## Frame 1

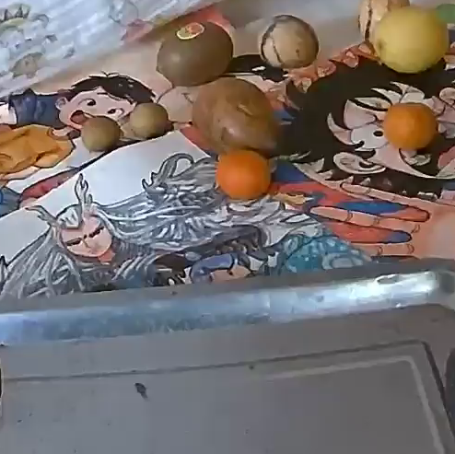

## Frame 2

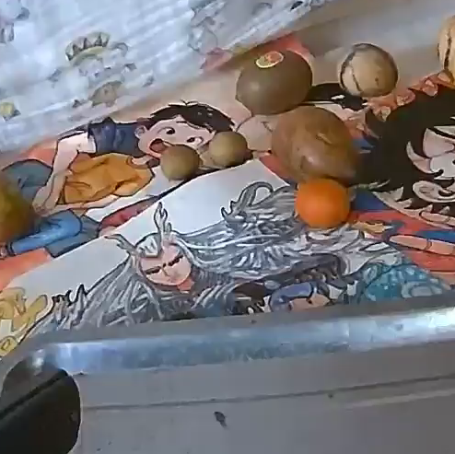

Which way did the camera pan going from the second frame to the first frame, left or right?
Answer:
right
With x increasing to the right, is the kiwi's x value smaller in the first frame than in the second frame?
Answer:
yes
